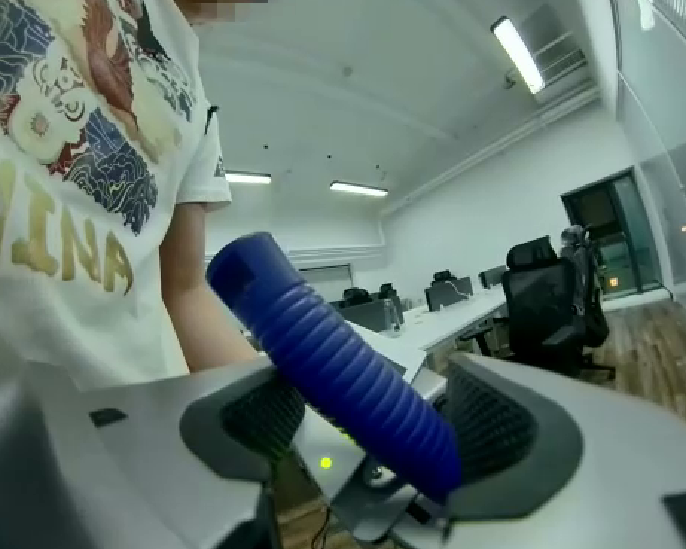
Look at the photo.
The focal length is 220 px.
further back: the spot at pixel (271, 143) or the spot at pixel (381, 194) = The spot at pixel (381, 194)
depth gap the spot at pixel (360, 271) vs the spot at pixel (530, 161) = 2.7 metres
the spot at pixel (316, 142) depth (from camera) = 3.2 metres
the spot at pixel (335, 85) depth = 2.2 metres
